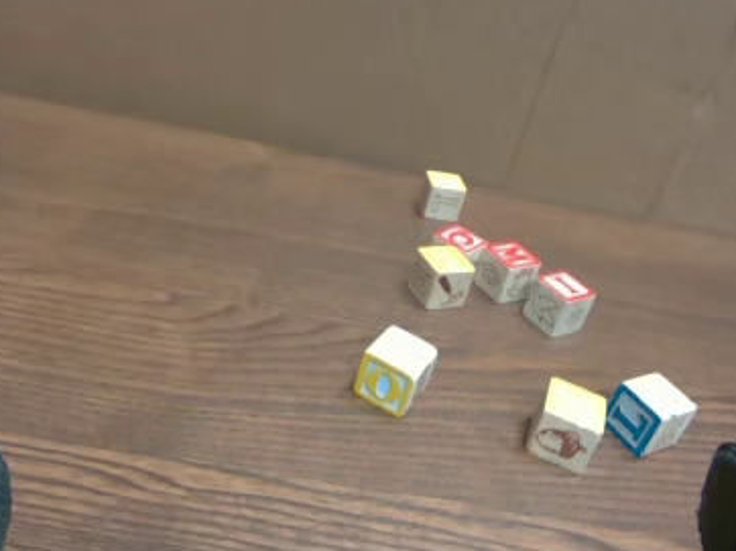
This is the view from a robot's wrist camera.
Knock the blue-lettered cream block at 653,409 into the pale cream wooden cube at 440,277: which way does the pale cream wooden cube at 440,277 go on camera, left or right?
A. left
B. right
Answer:
A
If the arm adds an item to the left end of the row formed by the pale cream wooden cube at 440,277 and the blue-lettered cream block at 653,409, which one does it go next to, the pale cream wooden cube at 440,277 or the blue-lettered cream block at 653,409?
A. the blue-lettered cream block
B. the pale cream wooden cube
Answer:
B
